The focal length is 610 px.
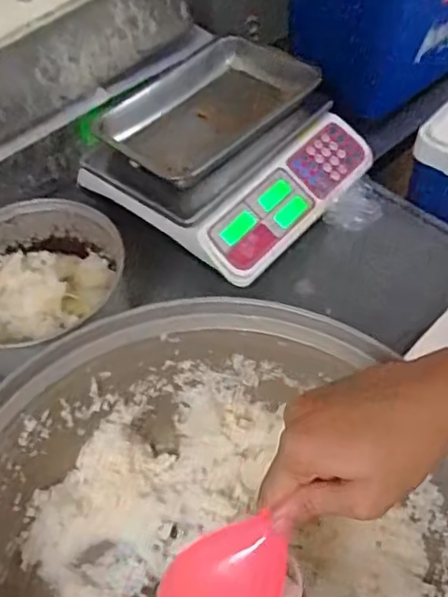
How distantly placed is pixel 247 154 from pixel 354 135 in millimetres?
196

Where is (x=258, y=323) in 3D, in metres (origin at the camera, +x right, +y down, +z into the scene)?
(0.034, 0.025, 0.608)

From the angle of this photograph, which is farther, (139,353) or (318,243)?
(318,243)

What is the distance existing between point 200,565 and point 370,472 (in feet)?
0.416

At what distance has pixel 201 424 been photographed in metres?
0.688

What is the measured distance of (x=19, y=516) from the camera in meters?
0.617

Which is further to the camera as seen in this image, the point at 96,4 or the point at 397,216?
the point at 397,216

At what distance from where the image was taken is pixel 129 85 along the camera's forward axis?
36.97 inches

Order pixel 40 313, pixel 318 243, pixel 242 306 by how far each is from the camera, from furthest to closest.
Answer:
pixel 318 243 > pixel 40 313 > pixel 242 306

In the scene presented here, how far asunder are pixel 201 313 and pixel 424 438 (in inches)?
12.06

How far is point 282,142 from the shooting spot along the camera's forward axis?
0.899m

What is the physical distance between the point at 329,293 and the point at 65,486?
0.437 m

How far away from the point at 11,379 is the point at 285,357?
0.874ft

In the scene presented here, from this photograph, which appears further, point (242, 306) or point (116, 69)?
point (116, 69)

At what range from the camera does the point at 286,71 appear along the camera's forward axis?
0.982 m

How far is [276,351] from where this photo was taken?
621 mm

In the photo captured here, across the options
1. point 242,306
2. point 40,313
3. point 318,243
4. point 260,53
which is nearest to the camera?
point 242,306

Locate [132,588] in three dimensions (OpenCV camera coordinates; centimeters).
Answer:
(-9.3, 29.5, 61.3)

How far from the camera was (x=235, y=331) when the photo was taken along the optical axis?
61.4 cm

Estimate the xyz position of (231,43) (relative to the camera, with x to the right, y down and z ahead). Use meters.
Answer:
(0.012, -0.401, 0.976)

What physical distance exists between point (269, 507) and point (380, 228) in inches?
24.67

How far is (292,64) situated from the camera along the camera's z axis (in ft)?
3.166

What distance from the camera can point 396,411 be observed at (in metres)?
0.337
